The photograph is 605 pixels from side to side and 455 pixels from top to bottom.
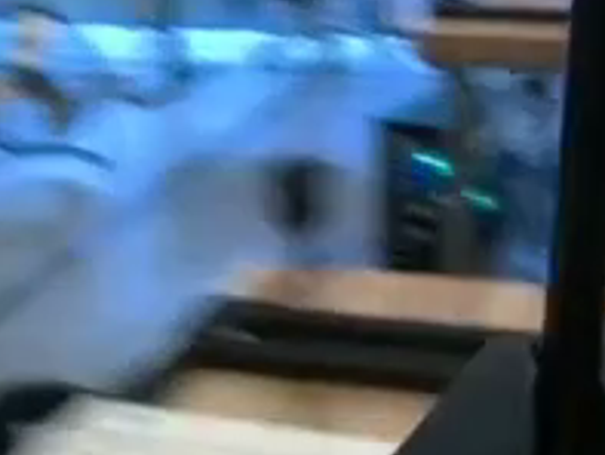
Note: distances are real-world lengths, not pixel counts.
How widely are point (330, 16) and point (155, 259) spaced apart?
2312 mm

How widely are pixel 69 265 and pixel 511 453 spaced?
139.02 inches

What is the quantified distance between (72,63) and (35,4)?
0.948 meters

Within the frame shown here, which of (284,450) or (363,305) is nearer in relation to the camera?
(284,450)

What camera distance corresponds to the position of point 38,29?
517.3 centimetres

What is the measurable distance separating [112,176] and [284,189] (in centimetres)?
96.2

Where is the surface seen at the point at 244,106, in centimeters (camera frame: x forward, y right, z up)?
(526.3, -28.1, 62.8)

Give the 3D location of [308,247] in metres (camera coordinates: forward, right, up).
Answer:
(3.480, 0.033, -0.068)

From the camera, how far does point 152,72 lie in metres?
5.713

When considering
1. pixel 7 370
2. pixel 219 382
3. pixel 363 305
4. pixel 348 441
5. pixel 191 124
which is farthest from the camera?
pixel 191 124

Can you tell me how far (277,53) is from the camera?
5519mm

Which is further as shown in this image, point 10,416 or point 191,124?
point 191,124

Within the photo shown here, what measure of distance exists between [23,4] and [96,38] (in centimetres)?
43.3

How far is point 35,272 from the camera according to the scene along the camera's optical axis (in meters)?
3.482

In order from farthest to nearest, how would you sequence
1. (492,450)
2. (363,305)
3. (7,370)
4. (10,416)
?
(7,370) → (363,305) → (10,416) → (492,450)

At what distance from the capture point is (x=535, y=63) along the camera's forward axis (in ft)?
6.592

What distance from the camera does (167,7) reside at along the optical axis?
566.4 cm

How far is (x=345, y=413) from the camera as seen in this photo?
738 millimetres

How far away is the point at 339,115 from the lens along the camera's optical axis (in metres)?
4.927

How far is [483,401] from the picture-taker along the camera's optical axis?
8.7cm

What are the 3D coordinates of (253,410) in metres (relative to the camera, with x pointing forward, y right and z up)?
(0.753, -0.033, -0.135)

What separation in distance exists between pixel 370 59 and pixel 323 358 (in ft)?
15.376

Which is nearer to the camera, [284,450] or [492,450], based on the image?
[492,450]
